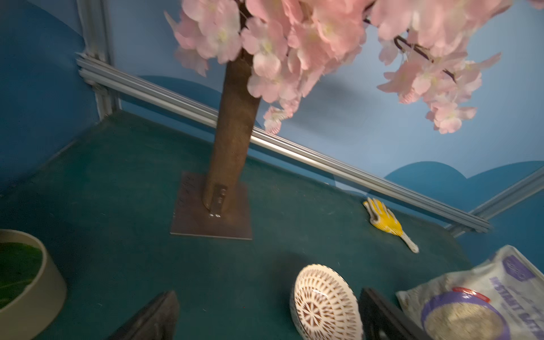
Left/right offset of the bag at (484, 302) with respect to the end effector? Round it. 34 centimeters to the right
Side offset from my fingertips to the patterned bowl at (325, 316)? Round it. 9 centimeters to the right
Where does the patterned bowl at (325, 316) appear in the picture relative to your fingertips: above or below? Below
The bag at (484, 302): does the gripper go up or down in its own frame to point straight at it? Down
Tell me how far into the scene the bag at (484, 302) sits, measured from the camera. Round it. About 30 centimeters
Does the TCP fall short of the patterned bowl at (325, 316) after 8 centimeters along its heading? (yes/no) Yes
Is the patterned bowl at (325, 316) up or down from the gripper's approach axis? Down
